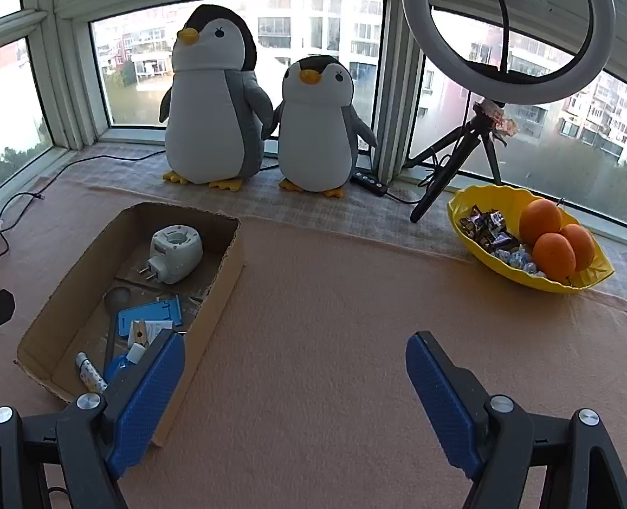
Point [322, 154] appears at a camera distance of 479 millimeters.
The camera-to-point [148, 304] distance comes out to 348 millimeters.
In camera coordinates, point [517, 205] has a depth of 493 millimeters.
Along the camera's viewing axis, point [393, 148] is 513 millimeters out.
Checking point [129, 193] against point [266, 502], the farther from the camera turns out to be point [129, 193].
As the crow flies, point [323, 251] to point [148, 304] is 228 millimeters.
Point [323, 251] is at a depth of 438 millimeters.
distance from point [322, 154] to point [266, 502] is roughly 441 millimeters
